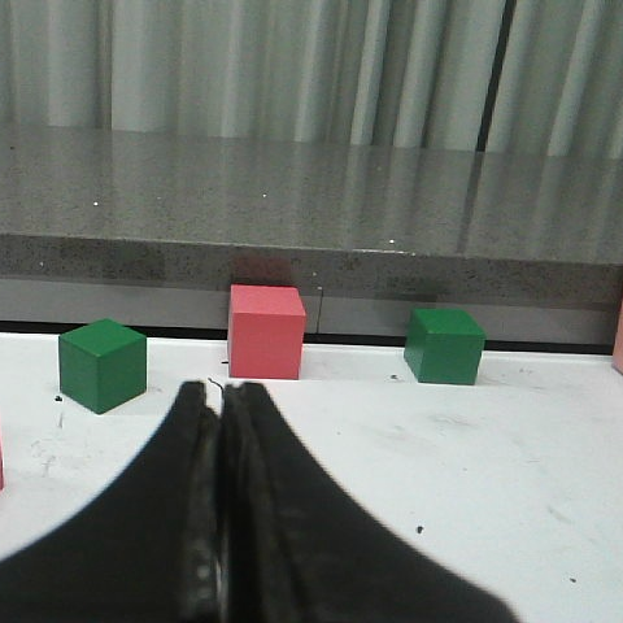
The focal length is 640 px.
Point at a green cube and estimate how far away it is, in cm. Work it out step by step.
Location: (101, 364)
Opposite edges: (102, 319), (102, 413)
Span in the image = 413 − 319 = 94 px
Actual span ≈ 7.3 cm
Distance = focal length × actual span ÷ span in the image = 640 × 7.3 ÷ 94 = 49.7 cm
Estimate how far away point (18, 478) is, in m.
0.40
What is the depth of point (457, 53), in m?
1.13
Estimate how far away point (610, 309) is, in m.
0.59
